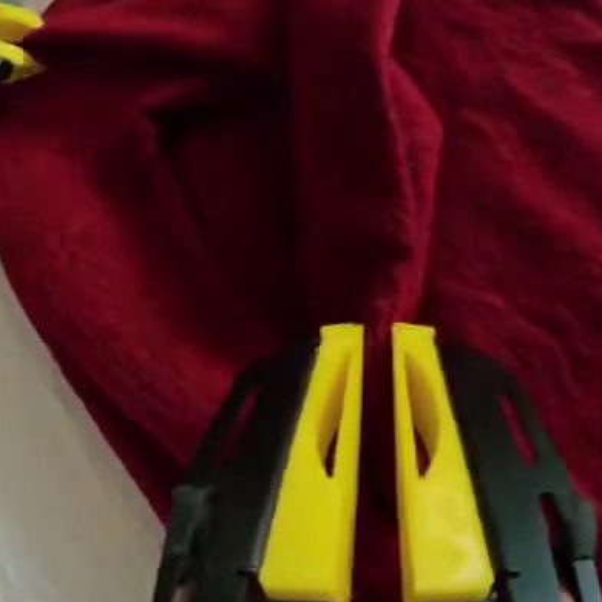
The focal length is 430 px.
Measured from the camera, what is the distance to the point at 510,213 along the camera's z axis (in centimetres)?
19.8

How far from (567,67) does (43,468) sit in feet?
1.389

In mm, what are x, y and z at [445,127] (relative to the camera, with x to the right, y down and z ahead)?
(75, -95, 214)

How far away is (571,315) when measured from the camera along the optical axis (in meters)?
0.181

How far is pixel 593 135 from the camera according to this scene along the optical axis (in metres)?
0.190

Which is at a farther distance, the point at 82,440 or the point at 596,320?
the point at 82,440

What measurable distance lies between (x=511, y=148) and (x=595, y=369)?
0.398 feet

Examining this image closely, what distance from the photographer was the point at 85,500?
25.4cm

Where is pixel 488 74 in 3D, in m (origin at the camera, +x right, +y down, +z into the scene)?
(0.101, -0.130, 0.212)

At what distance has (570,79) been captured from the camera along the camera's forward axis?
0.198m

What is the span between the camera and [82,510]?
10.01 inches

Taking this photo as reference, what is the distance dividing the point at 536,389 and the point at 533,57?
18.8cm

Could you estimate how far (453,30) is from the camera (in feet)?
0.729

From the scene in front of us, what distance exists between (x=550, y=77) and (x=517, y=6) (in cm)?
5.7

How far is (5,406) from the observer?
287 mm

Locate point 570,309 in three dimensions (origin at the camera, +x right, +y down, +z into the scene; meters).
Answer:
(0.129, 0.002, 0.182)

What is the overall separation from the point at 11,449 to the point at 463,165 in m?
0.360

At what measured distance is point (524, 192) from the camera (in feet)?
0.648

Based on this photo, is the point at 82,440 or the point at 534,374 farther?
the point at 82,440

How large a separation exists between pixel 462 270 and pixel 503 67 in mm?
125

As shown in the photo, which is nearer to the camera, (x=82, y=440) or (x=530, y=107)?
(x=530, y=107)
